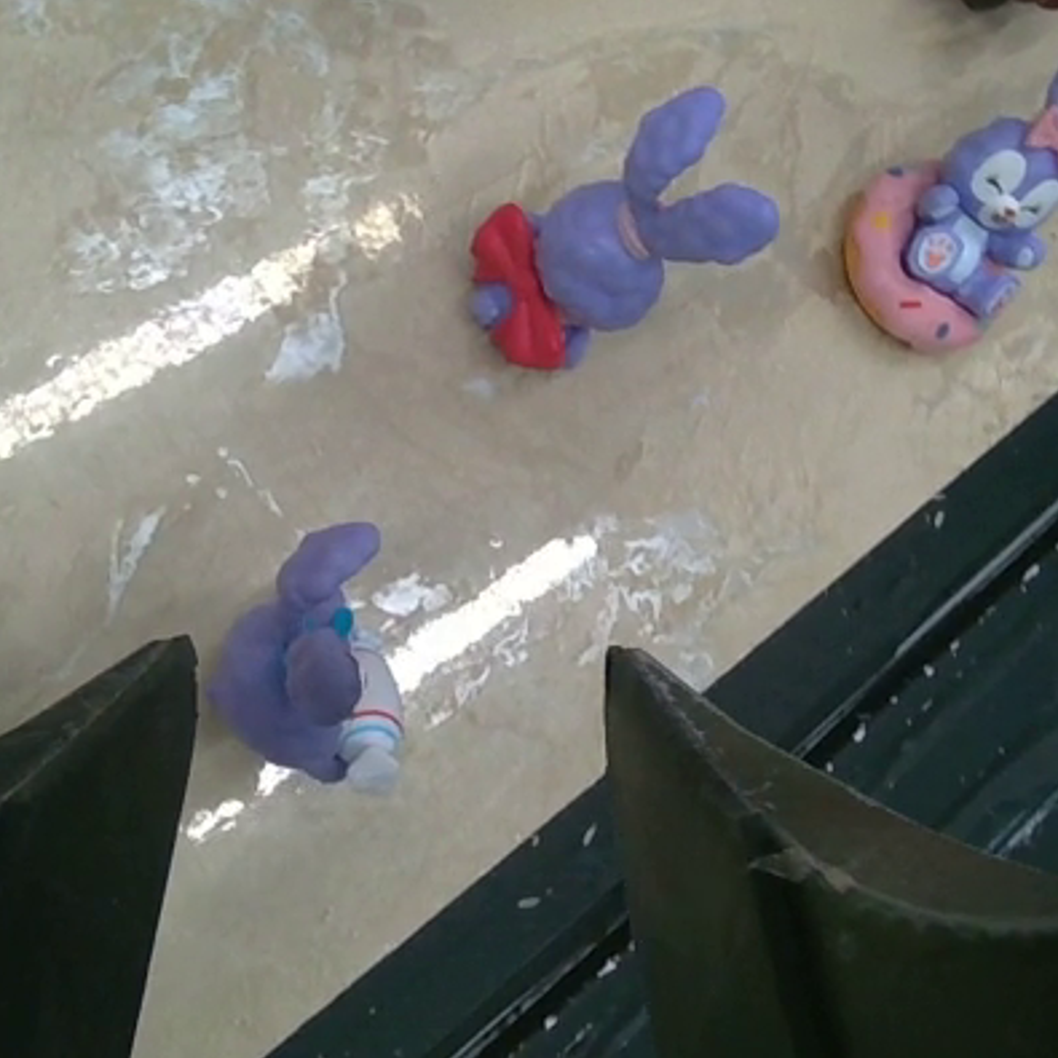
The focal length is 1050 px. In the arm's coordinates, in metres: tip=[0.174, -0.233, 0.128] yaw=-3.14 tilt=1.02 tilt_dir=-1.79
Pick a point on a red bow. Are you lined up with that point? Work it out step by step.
Red bow: pixel (529, 336)
Spot straight below the gripper: (346, 667)
Error right in the image ≈ 0.063 m
Error up in the image ≈ 0.083 m
Image right, in the arm's axes = (cos(yaw), sin(yaw)) = (cos(-3.14), sin(-3.14)) = (-1.000, -0.002)
Image up, in the arm's axes = (-sin(yaw), cos(yaw)) = (0.002, -1.000)
Move = error right × image right + error up × image up = 0.063 × (-1.000, -0.002) + 0.083 × (0.002, -1.000) = (-0.063, -0.083) m
Target = tip + move = (0.174, -0.233) + (-0.063, -0.083) = (0.111, -0.316) m
Length of the move = √((-0.063)² + (-0.083)²) = 0.104 m
Lined up (within 0.02 m)? 0.104 ≥ 0.02, so no
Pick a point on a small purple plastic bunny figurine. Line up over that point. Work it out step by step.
Small purple plastic bunny figurine: pixel (290, 684)
Spot straight below the gripper: (346, 667)
Error right in the image ≈ -0.007 m
Error up in the image ≈ -0.003 m
Image right, in the arm's axes = (cos(yaw), sin(yaw)) = (cos(-3.14), sin(-3.14)) = (-1.000, -0.002)
Image up, in the arm's axes = (-sin(yaw), cos(yaw)) = (0.002, -1.000)
Move = error right × image right + error up × image up = -0.007 × (-1.000, -0.002) + (-0.003) × (0.002, -1.000) = (0.007, 0.003) m
Target = tip + move = (0.174, -0.233) + (0.007, 0.003) = (0.181, -0.230) m
Length of the move = √(0.007² + 0.003²) = 0.008 m
Lined up before the move (within 0.02 m)? 0.008 < 0.02, so yes
